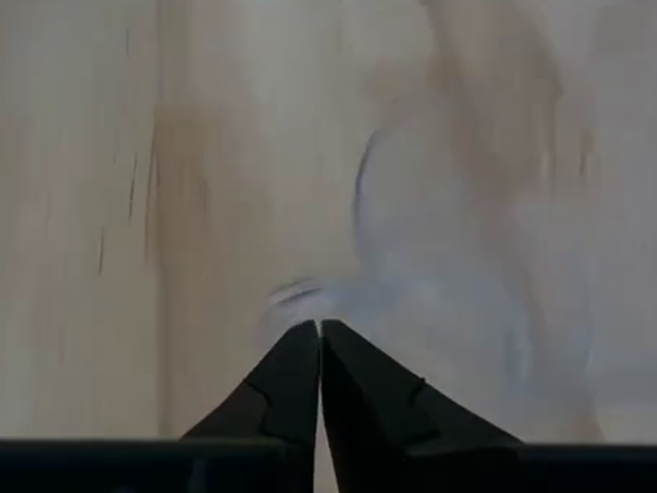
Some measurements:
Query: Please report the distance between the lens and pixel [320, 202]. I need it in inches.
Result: 7.8 inches
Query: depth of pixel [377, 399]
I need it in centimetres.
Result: 7.0 centimetres
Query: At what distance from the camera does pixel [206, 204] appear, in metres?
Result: 0.193 metres
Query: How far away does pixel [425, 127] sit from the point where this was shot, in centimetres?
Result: 22.0 centimetres
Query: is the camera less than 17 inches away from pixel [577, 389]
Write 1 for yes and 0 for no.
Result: 1
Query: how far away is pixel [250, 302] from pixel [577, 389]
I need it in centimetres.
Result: 11.3 centimetres
